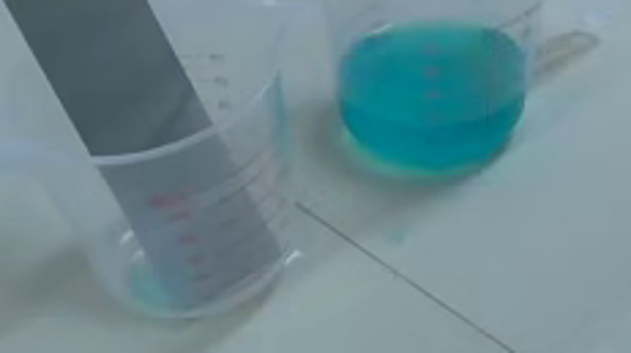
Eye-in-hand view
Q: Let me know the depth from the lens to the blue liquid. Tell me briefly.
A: Looks like 41 cm.
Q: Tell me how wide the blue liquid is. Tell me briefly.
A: 7 cm wide.
